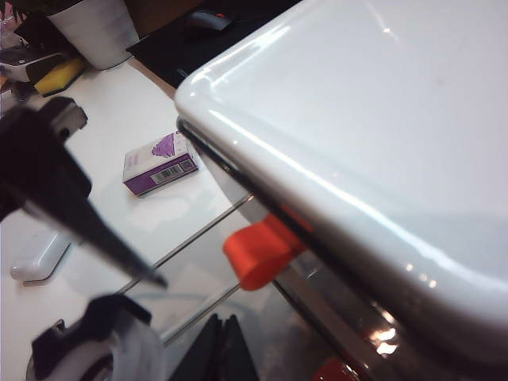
Relative to the end effector, the purple-and-white box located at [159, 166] falls on the left.
Relative to the end effector, the white rounded case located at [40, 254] falls on the left.
Seen from the camera, the purple-and-white box lies at a depth of 37 centimeters.
The z-distance from the camera to the white rounded case is 35 centimeters.
